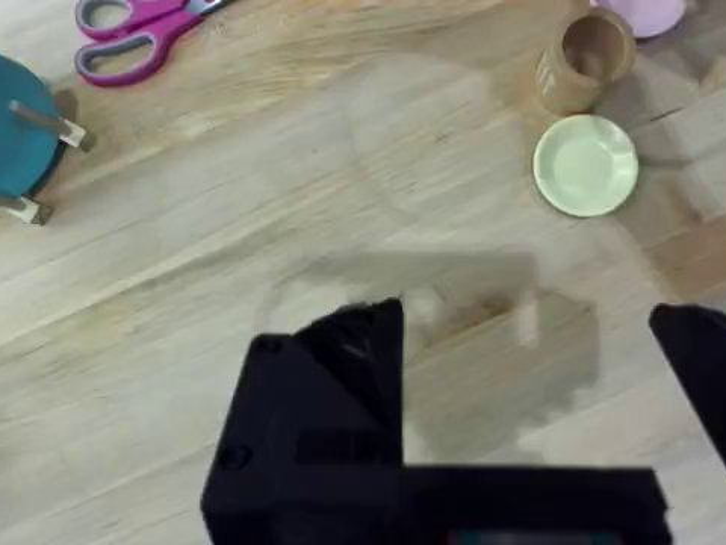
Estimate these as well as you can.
Estimate the distance between the camera and the spot at pixel (x=708, y=516). Use centimetres.

39.2 cm

For this image, determine the depth of the spot at pixel (x=436, y=268). Use centimetres.

42.5 cm

distance camera the spot at pixel (x=85, y=407)
Use centimetres.

44.2 cm

Could you tell me how far apart the spot at pixel (x=142, y=53) and the spot at pixel (x=89, y=76) really are? Use centimetres.

4.4 cm

Quick check: how far is the spot at pixel (x=85, y=407) from the spot at pixel (x=667, y=44)? Use centimetres.

53.8 cm

From the camera, how far is the spot at pixel (x=89, y=76)? Use centimetres.

45.2 cm

How far away from the viewer does the spot at pixel (x=142, y=53) sit? Use centimetres.

45.8 cm

Guess how far the spot at pixel (x=667, y=44) is from the lens. Use centimetres.

42.2 cm

